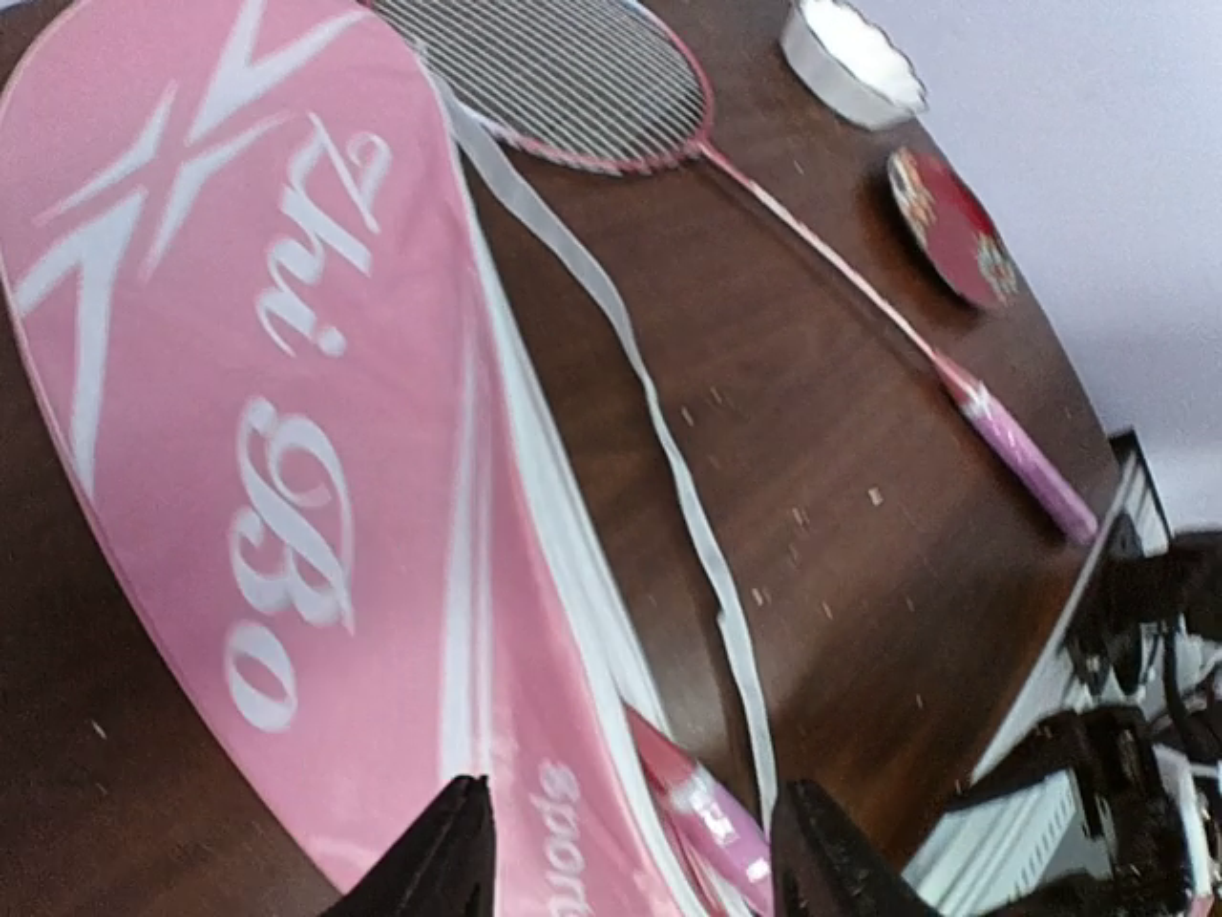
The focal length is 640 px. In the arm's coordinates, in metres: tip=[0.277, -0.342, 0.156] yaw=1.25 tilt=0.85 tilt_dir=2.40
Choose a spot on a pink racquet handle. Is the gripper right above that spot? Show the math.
Pink racquet handle: at (982, 409)
Spot straight below the gripper: (471, 742)
Offset right in the picture ~ 0.320 m
Offset up in the picture ~ 0.192 m
Picture right, in the arm's axes = (cos(yaw), sin(yaw)) = (cos(1.25), sin(1.25)) = (0.315, 0.949)
Picture up, in the arm's axes = (-sin(yaw), cos(yaw)) = (-0.949, 0.315)
Move = offset right * picture right + offset up * picture up = 0.320 * (0.315, 0.949) + 0.192 * (-0.949, 0.315) = (-0.081, 0.364) m
Target = tip + move = (0.277, -0.342) + (-0.081, 0.364) = (0.196, 0.022) m
Distance to move = sqrt((-0.081)**2 + 0.364**2) = 0.373 m
Lined up (within 0.02 m)? 0.373 >= 0.02, so no
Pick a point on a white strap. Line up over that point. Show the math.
White strap: at (499, 172)
Spot straight below the gripper: (471, 742)
Offset right in the picture ~ -0.010 m (as if seen from straight overhead; perspective puts the point's pixel right of the landing spot)
Offset up in the picture ~ 0.259 m
Picture right, in the arm's axes = (cos(yaw), sin(yaw)) = (cos(1.25), sin(1.25)) = (0.315, 0.949)
Picture up, in the arm's axes = (-sin(yaw), cos(yaw)) = (-0.949, 0.315)
Move = offset right * picture right + offset up * picture up = -0.010 * (0.315, 0.949) + 0.259 * (-0.949, 0.315) = (-0.249, 0.072) m
Target = tip + move = (0.277, -0.342) + (-0.249, 0.072) = (0.028, -0.270) m
Distance to move = sqrt((-0.249)**2 + 0.072**2) = 0.259 m
Lined up before the move (within 0.02 m)? 0.259 >= 0.02, so no
